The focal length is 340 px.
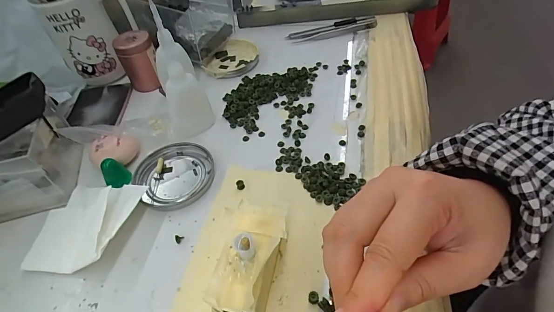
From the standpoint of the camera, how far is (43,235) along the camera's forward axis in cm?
30.4

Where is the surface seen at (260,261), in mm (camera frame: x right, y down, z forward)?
(-12, 74, 239)

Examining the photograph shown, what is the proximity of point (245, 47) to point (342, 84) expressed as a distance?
0.520 feet

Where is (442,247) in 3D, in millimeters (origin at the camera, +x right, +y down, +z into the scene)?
(87, 48, 178)

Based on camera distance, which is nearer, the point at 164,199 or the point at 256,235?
the point at 256,235

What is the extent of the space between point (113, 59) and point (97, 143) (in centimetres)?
14.9

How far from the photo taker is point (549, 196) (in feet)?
0.715

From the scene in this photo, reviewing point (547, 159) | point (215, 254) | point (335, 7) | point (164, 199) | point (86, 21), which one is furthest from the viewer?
point (335, 7)

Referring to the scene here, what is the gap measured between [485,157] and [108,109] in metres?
0.393

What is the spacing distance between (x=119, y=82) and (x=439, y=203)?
17.00 inches

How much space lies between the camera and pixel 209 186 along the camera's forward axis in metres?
0.328

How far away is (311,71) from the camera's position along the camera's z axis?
0.435 metres

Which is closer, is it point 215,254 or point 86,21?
point 215,254

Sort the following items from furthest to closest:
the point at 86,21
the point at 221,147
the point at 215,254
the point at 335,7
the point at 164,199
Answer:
the point at 335,7, the point at 86,21, the point at 221,147, the point at 164,199, the point at 215,254

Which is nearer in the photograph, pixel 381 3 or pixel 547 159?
pixel 547 159

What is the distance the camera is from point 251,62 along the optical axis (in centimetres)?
45.7

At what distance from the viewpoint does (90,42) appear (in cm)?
42.0

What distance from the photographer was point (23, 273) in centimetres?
28.7

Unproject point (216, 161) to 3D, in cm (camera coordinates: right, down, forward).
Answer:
(-6.2, 0.6, 34.6)

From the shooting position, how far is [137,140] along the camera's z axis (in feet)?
1.148

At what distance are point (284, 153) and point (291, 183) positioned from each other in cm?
3.8

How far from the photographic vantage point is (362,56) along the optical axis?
44.5 centimetres

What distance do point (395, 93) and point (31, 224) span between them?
1.279 feet
